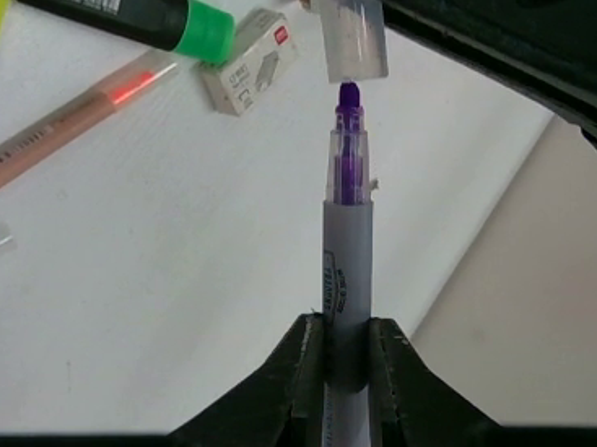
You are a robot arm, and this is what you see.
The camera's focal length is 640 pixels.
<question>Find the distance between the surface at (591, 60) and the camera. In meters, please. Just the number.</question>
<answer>0.118</answer>
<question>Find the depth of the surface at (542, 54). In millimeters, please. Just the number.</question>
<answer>118</answer>
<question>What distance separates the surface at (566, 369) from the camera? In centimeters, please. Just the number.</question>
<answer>64.9</answer>
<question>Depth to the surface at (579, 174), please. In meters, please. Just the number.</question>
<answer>0.754</answer>
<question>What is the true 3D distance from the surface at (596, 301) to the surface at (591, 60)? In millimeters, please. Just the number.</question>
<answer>627</answer>
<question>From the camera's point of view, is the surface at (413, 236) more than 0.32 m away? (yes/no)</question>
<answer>Yes</answer>
